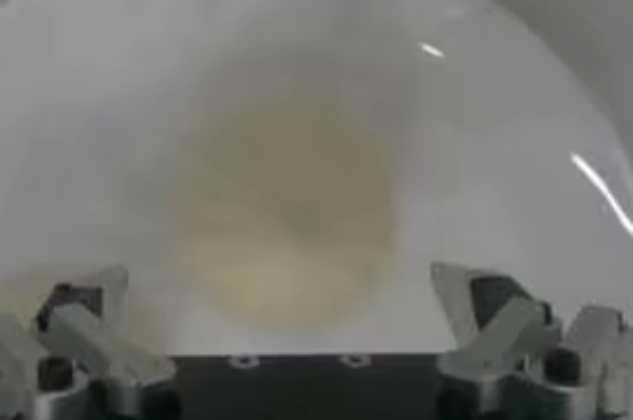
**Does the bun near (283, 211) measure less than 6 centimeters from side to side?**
No

